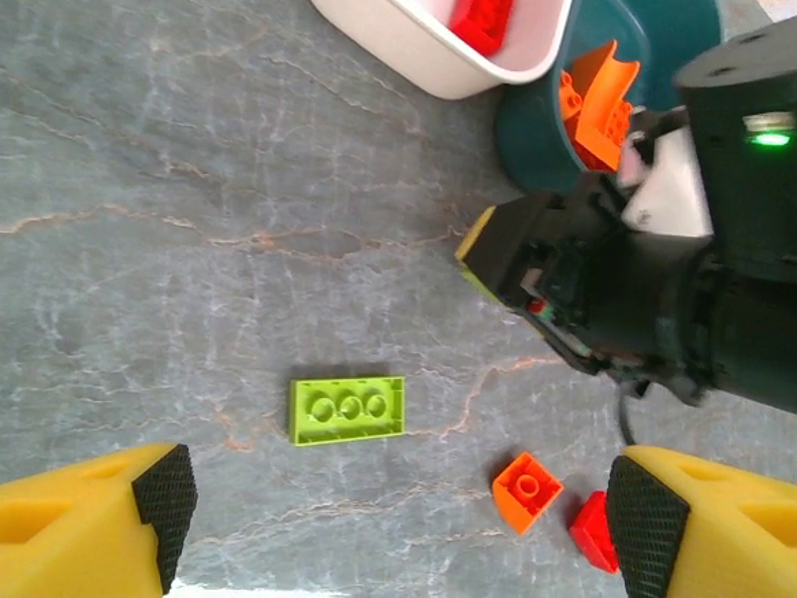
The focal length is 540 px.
closest to fingertips between the white container located at (395, 17) and the red lego located at (480, 15) = white container
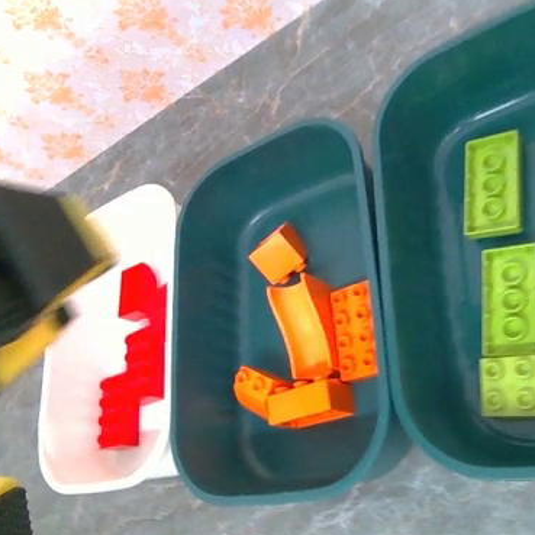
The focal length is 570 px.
closest to fingertips between the green lego located at (492, 157) and the lime green brick located at (513, 302) = lime green brick
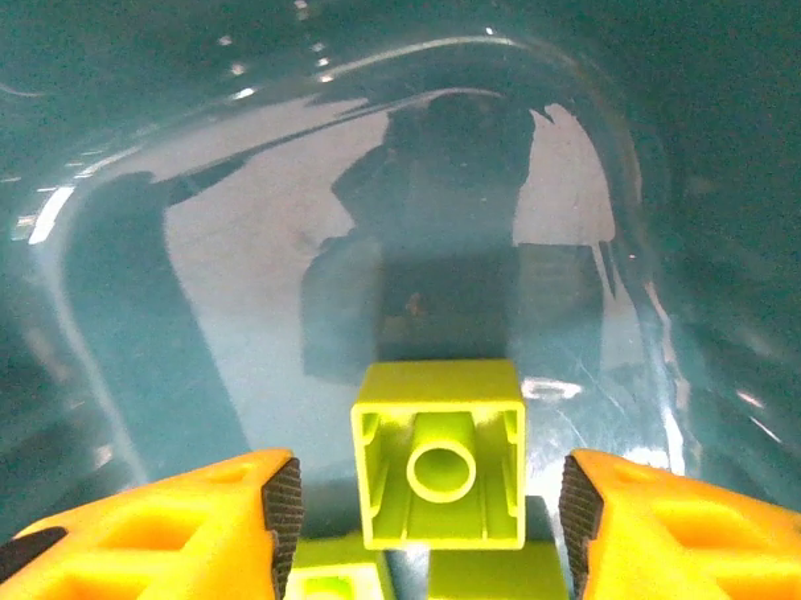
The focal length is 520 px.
closest to fingertips between the smaller lime brick located at (439, 427) and the teal container located at (283, 177) = smaller lime brick
